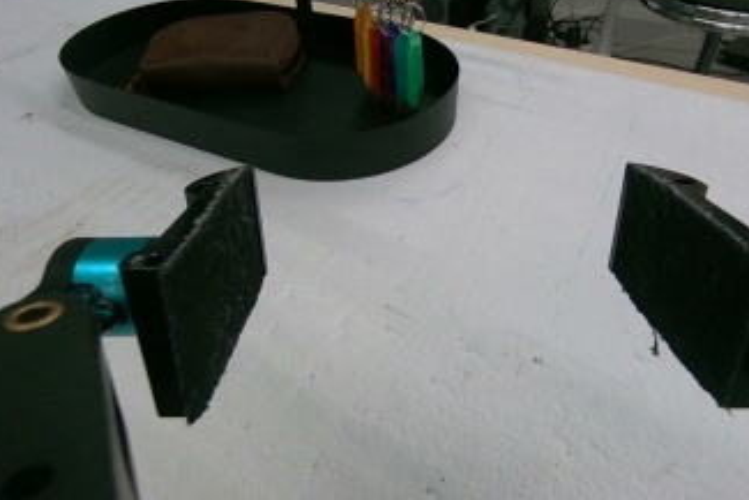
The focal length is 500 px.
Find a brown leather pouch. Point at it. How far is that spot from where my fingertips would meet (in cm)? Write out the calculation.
Where the fingertips would meet: pixel (437, 252), depth ≈ 11.2 cm
Brown leather pouch: pixel (222, 49), depth ≈ 34.8 cm
Ahead = object depth - fingertip depth = 34.8 - 11.2 = 23.6 cm
Right of the fingertips ≈ -13.1 cm
Down from the fingertips ≈ -12.7 cm
Total distance = √(ahead² + right² + down²) = √(23.6² + (-13.1)² + (-12.7)²) = 29.8 cm
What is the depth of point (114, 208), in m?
0.266
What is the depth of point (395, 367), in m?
0.191
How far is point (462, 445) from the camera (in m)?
0.168
